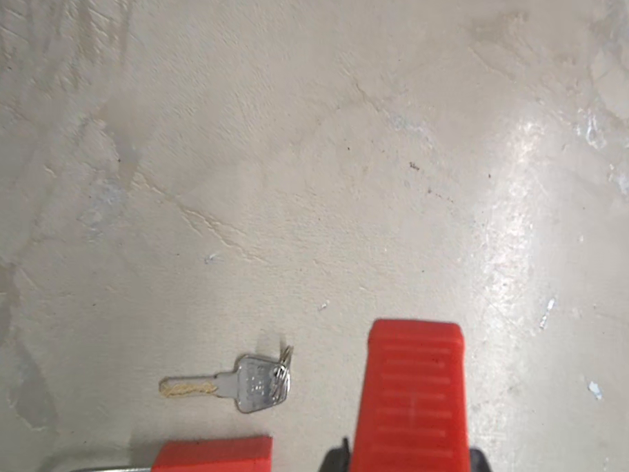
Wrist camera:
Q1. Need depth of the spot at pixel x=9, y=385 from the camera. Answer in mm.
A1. 220 mm.

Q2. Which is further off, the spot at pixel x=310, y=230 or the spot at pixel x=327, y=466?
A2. The spot at pixel x=310, y=230.

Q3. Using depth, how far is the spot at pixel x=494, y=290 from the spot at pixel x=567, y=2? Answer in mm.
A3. 150 mm.

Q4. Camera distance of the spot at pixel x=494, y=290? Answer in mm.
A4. 225 mm.

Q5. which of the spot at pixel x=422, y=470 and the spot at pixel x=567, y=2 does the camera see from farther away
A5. The spot at pixel x=567, y=2.

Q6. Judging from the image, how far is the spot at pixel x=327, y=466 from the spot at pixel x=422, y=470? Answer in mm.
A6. 21 mm.

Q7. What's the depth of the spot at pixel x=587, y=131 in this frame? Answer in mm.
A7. 223 mm.

